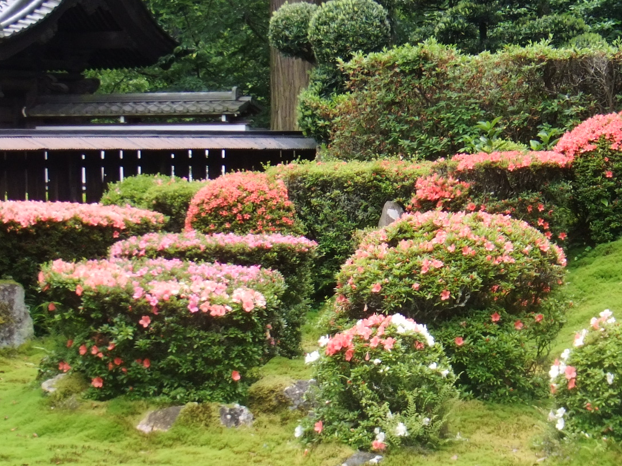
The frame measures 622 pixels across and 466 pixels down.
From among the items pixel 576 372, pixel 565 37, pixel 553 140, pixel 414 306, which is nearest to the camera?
pixel 576 372

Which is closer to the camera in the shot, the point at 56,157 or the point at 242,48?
the point at 56,157

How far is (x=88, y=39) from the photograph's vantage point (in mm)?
15405

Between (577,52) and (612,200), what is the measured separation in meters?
2.30

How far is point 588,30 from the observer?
15.3 metres

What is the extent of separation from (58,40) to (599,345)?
39.9ft

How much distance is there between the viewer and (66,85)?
50.1ft

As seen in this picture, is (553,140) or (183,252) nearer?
(183,252)

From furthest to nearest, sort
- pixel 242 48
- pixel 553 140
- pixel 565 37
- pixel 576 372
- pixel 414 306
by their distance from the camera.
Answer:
pixel 242 48, pixel 565 37, pixel 553 140, pixel 414 306, pixel 576 372

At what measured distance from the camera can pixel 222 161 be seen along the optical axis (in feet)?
45.3

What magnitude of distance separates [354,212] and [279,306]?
288 cm

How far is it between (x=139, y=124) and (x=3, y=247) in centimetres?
597

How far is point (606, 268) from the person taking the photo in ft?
28.6

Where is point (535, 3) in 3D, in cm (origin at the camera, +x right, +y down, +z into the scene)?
(373, -382, 1564)

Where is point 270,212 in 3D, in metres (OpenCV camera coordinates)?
(-0.39, -0.20, 9.51)

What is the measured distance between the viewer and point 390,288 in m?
6.22

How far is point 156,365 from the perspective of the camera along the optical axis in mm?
6274

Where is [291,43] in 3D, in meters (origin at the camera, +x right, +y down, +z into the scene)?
(-0.33, -3.16, 16.01)

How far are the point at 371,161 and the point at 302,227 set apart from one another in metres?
1.57

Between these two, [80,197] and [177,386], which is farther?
[80,197]

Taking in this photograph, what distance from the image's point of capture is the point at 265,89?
23247 millimetres

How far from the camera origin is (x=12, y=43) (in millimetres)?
13034

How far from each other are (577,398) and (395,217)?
14.5 ft
